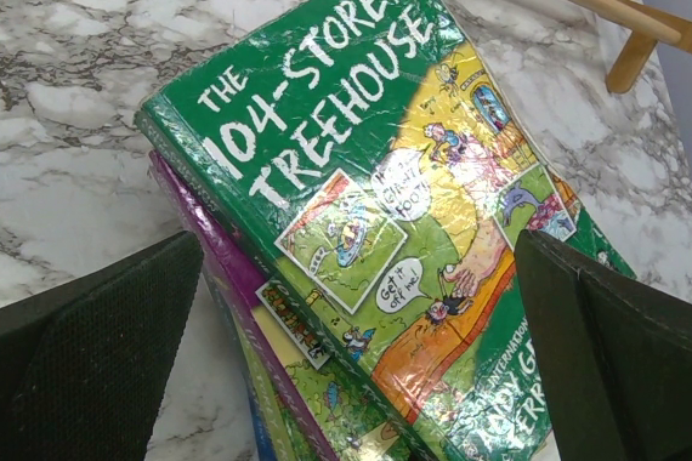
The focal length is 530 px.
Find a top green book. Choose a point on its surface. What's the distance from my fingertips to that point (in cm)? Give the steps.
Where the fingertips would meet: at (356, 242), depth ~ 14.9 cm
Top green book: at (340, 134), depth ~ 20.0 cm
Ahead = object depth - fingertip depth = 20.0 - 14.9 = 5.1 cm
Right of the fingertips ~ -0.9 cm
Down from the fingertips ~ -3.5 cm
Distance = sqrt(ahead**2 + right**2 + down**2) = sqrt(5.1**2 + (-0.9)**2 + (-3.5)**2) = 6.3 cm
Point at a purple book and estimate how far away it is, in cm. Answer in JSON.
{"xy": [350, 433], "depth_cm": 19.9}
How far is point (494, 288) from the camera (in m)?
0.220
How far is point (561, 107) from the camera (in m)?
0.552
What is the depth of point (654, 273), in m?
0.584
